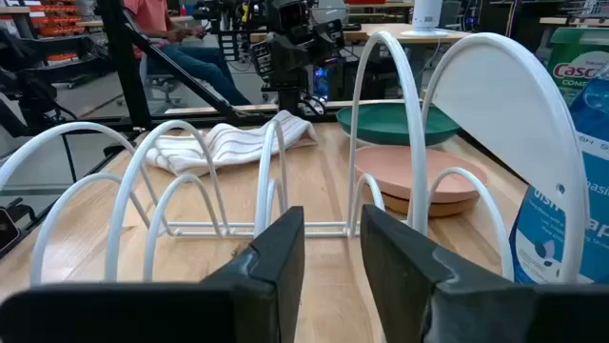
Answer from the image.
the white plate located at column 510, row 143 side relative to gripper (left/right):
Right
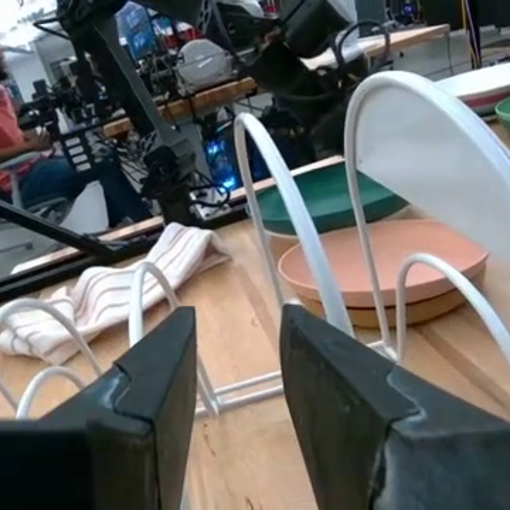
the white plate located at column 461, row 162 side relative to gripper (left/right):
Right
